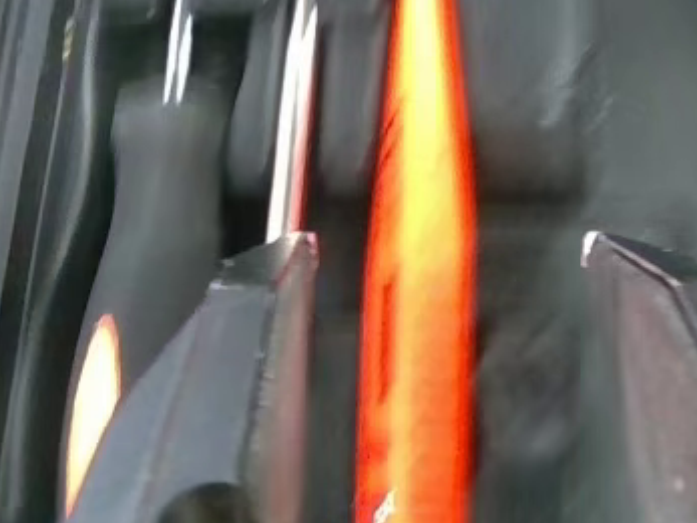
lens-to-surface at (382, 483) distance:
10.7 centimetres
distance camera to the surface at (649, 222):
12.2 centimetres
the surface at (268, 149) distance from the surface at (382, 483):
5.6 centimetres
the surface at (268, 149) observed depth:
13.0 centimetres
